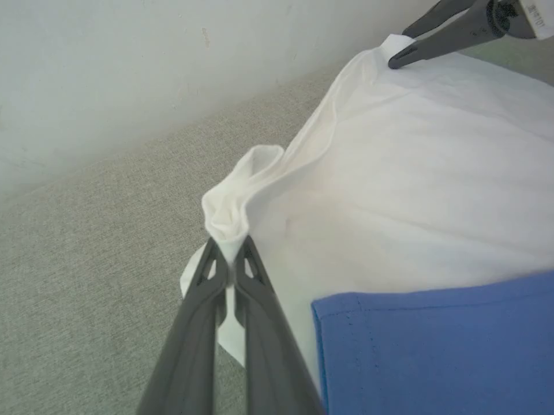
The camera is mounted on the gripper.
**how far away is the surface at (386, 104) from the camera in this shot
[millimeters] Answer in a sentence.**
The image puts the surface at (386, 104) at a depth of 235 mm.

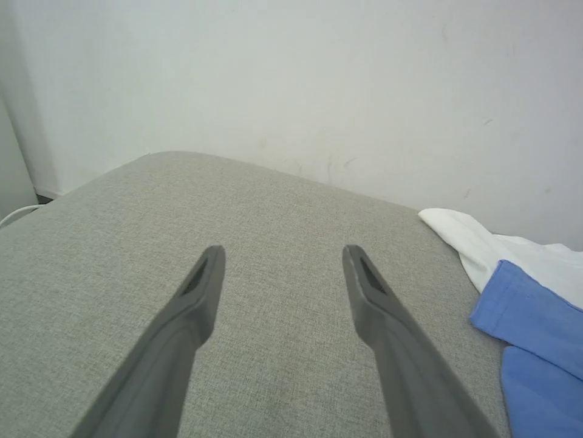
**how far away is the surface at (494, 263) from the camera in this shot
[millimeters] Answer in a sentence.**
The image puts the surface at (494, 263) at a depth of 294 mm.

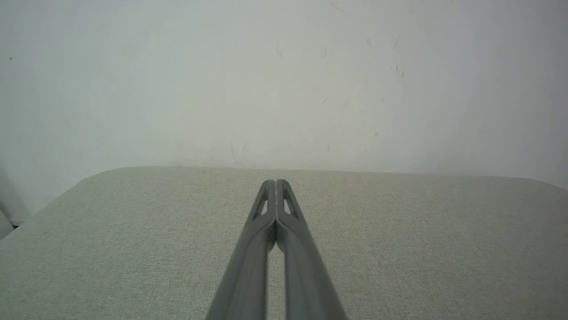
**how far away is the surface at (105, 102) from the camera in this shot
[millimeters] Answer in a sentence.**
The image puts the surface at (105, 102) at a depth of 514 mm.

